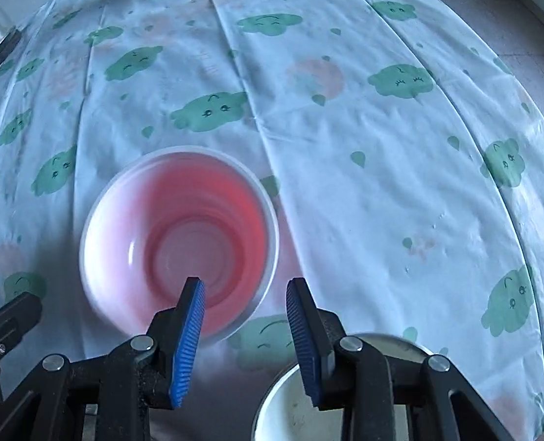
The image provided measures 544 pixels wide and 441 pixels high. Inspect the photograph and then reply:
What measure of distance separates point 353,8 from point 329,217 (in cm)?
26.3

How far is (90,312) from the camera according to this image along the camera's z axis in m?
0.189

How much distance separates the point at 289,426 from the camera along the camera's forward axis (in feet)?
0.522

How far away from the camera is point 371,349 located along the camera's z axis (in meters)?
0.078

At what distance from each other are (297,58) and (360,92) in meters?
0.069

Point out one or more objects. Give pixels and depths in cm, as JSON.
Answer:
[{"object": "cloud-print tablecloth", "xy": [387, 190], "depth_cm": 20.5}, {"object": "white dish", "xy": [289, 434], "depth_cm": 15.7}, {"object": "translucent pink bowl", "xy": [181, 239], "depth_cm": 20.3}]

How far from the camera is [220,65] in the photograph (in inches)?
10.13

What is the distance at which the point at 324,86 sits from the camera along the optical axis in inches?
9.40

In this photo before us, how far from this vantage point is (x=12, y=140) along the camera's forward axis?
0.854 feet

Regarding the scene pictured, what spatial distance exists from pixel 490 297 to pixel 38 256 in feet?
1.212

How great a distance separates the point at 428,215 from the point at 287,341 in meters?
0.131

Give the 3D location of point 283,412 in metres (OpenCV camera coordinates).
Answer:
(0.010, 0.121, 0.161)

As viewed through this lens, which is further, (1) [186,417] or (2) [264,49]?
(2) [264,49]

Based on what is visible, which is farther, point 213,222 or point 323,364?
point 213,222

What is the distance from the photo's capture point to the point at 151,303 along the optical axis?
182 millimetres

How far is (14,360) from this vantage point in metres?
0.176

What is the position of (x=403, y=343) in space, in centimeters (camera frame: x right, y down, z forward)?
(6.6, 6.1, 13.0)

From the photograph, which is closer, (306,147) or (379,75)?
(306,147)
